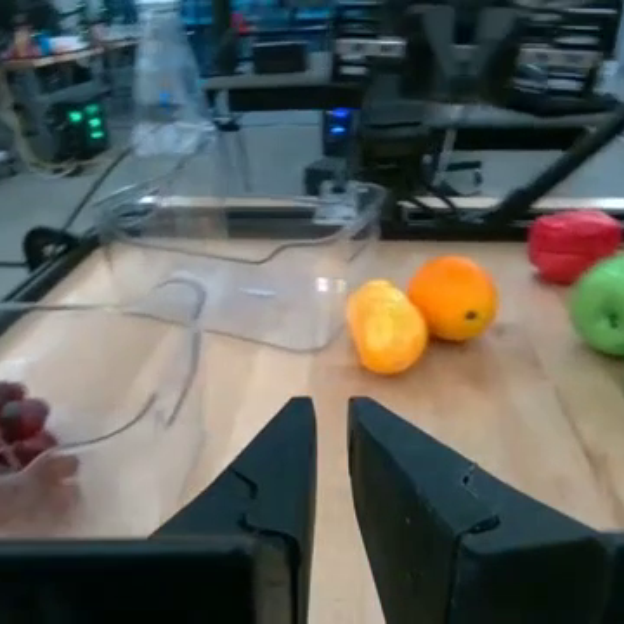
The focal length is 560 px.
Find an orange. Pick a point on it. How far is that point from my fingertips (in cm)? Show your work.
Where the fingertips would meet: pixel (327, 416), depth ≈ 11.0 cm
Orange: pixel (453, 293), depth ≈ 44.9 cm
Ahead = object depth − fingertip depth = 44.9 − 11.0 = 33.9 cm
Right of the fingertips ≈ 13.3 cm
Down from the fingertips ≈ -3.9 cm
Straight-line distance = √(ahead² + right² + down²) = √(33.9² + 13.3² + (-3.9)²) = 36.6 cm
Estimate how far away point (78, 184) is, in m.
3.860
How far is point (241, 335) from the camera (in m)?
0.507
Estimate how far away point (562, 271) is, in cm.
55.4
